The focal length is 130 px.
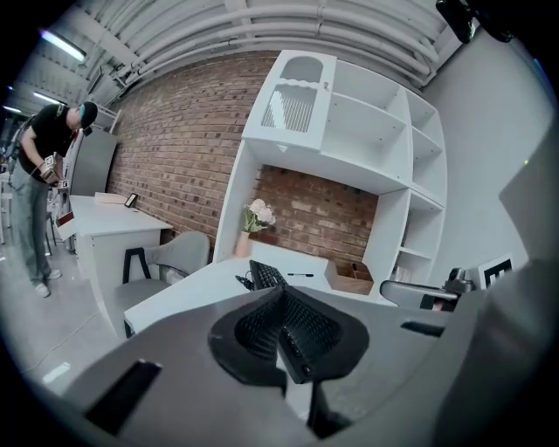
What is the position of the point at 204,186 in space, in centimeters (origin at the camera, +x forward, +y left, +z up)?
(82.9, 52.8, 25.0)

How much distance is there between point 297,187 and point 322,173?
0.18 meters

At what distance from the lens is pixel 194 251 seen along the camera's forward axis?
73.2cm

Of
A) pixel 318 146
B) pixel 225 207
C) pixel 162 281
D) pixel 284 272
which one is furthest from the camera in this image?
pixel 162 281

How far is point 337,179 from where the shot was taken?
0.65 m

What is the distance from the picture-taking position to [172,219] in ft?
2.83

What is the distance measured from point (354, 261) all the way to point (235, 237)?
0.73 meters

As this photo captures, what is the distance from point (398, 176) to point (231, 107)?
1.19 meters

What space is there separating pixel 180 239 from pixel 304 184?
0.88 m

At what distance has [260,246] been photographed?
0.72 meters

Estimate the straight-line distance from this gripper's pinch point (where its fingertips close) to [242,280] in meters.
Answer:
0.37

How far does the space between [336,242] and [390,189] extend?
1.385ft

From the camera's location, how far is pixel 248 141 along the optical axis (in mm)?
480

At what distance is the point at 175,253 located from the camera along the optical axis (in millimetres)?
725

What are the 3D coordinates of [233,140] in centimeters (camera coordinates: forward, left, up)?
(79.9, 32.5, 57.0)

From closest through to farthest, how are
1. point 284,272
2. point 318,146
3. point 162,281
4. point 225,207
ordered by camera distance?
point 318,146, point 225,207, point 284,272, point 162,281

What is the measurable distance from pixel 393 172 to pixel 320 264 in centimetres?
62.2

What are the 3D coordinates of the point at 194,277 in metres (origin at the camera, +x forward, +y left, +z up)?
(0.369, 0.283, -0.181)

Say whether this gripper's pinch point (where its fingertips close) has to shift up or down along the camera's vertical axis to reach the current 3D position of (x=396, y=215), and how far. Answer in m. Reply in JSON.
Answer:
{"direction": "up", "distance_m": 0.085}

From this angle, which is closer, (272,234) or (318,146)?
(318,146)

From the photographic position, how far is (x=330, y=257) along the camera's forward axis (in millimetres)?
773

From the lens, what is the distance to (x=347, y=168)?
1.635 ft

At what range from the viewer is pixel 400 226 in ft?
1.46

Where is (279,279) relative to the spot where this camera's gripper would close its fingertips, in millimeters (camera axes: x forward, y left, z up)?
(360, 11, -163)

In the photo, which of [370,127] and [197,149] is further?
[197,149]

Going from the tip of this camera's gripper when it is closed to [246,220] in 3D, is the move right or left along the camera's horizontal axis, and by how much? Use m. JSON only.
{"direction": "left", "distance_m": 0.171}

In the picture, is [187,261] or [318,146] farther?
[187,261]
